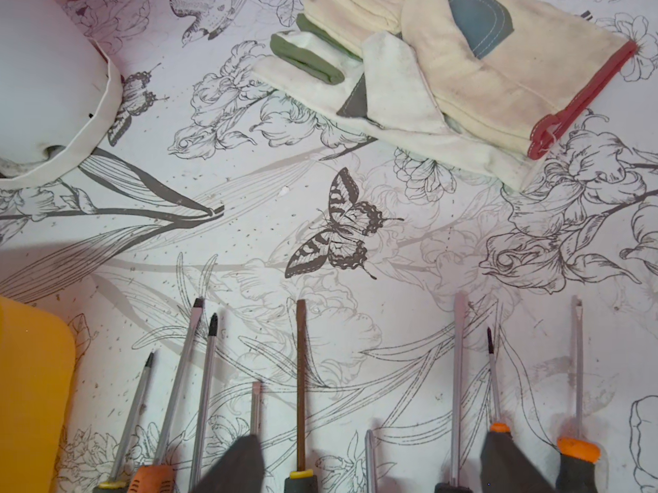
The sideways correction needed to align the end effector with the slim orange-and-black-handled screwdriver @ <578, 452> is 4.2 in to the right.
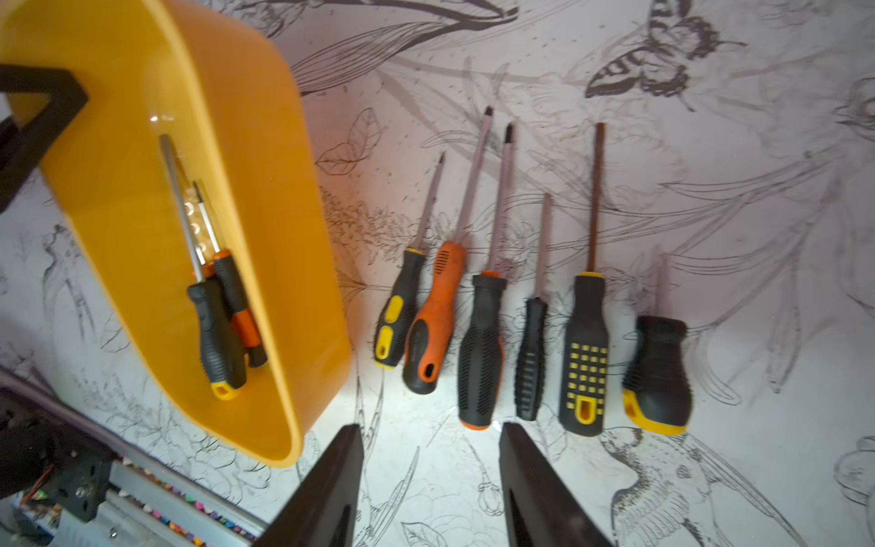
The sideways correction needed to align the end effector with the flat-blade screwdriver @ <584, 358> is 3.7 in to the right.
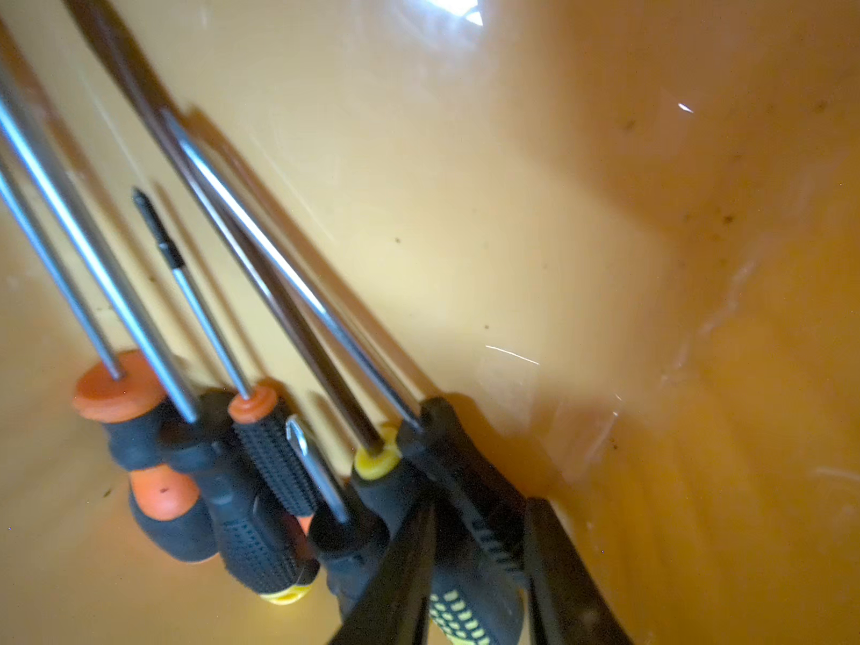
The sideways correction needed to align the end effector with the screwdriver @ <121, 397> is 3.7 in to the left.
